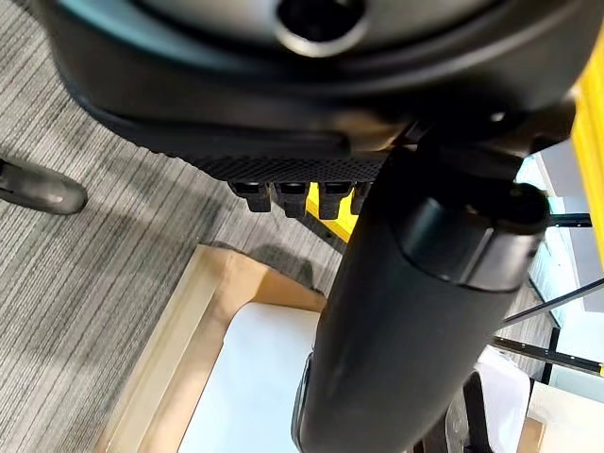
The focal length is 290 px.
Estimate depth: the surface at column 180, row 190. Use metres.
The depth is 0.542 metres.
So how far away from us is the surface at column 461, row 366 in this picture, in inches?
About 2.4 inches from the camera.
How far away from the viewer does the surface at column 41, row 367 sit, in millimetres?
437 millimetres.
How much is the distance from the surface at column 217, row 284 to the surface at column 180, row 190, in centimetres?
Estimated: 21.5 centimetres.
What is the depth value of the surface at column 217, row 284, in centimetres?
Close to 44.8 centimetres.
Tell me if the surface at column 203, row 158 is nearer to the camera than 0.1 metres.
yes
